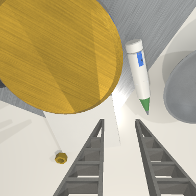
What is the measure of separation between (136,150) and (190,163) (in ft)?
0.397

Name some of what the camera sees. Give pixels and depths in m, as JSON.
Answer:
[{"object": "nut", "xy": [61, 156], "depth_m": 0.284}, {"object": "marker", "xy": [138, 71], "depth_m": 0.179}, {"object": "bowl", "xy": [191, 84], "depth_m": 0.201}, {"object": "tile", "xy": [83, 126], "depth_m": 0.248}, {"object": "can", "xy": [55, 52], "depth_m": 0.080}]

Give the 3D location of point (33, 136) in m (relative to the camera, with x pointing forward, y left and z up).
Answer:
(0.271, 0.110, -0.067)

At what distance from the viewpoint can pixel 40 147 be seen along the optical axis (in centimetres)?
28.5

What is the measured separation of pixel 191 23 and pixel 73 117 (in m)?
0.197

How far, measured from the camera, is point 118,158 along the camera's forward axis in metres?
0.295

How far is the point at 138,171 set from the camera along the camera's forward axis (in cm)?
31.6

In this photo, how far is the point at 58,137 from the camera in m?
0.263

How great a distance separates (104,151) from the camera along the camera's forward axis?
0.286 meters

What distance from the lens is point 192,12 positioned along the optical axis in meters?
0.160

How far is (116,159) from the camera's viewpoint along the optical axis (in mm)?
297

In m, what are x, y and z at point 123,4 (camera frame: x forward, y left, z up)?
(0.160, -0.027, 0.099)

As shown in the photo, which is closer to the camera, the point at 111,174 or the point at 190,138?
the point at 190,138

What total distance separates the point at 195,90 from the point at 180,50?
0.209 feet

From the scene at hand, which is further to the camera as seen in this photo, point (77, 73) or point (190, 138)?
point (190, 138)

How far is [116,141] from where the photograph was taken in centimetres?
26.4

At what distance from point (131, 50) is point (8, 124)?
22.6 cm
